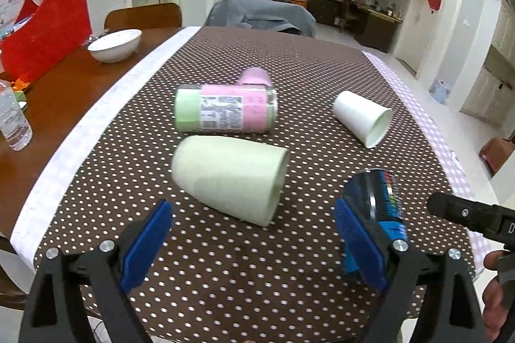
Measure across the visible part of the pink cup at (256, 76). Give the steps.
Real size: about 4.6 cm
Opposite edges: (241, 75), (269, 77)
Apparent size = sqrt((269 - 241)^2 + (77 - 75)^2) = 28 px
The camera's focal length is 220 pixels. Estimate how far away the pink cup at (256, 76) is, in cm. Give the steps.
Distance = focal length * real size / apparent size = 220 * 4.6 / 28 = 36.1 cm
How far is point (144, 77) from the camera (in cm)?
41.8
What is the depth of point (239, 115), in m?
0.275
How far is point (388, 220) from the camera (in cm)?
16.0
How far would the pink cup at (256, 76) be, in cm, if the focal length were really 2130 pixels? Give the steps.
Distance = focal length * real size / apparent size = 2130 * 4.6 / 28 = 349.9 cm
